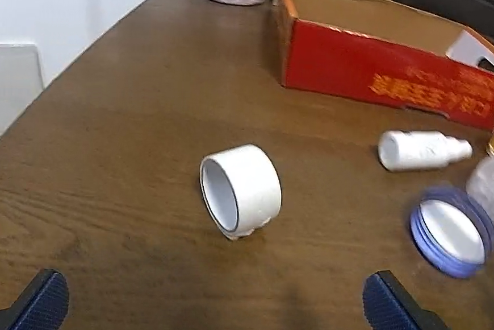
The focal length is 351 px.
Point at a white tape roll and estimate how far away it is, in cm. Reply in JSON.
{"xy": [242, 190], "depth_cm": 16.7}
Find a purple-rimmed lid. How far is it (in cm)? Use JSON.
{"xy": [450, 233], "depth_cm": 19.8}
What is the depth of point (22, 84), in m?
0.84
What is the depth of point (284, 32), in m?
0.33
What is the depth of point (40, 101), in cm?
28.9
